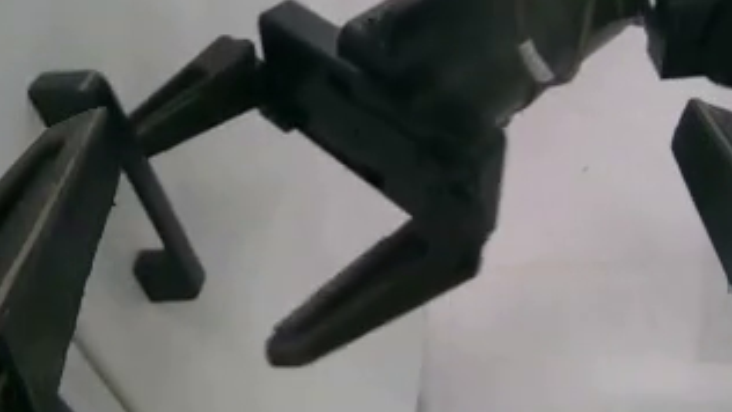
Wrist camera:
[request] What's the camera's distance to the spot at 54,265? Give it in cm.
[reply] The distance from the camera to the spot at 54,265 is 9.8 cm.
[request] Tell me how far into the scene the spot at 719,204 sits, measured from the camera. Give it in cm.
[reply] The spot at 719,204 lies at roughly 11.5 cm from the camera.
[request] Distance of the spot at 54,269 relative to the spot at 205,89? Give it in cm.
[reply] The distance of the spot at 205,89 from the spot at 54,269 is about 16.3 cm.
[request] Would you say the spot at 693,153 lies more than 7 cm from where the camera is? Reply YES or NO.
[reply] YES
